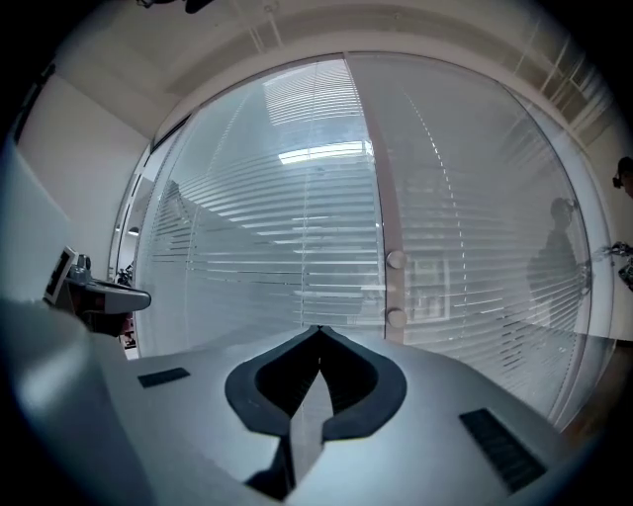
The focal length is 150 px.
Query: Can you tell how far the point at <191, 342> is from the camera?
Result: 30.3 centimetres
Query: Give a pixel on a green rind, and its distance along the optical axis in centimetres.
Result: Not found
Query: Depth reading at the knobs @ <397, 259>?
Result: 23.6 centimetres
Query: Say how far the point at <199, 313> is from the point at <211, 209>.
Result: 29.1 centimetres
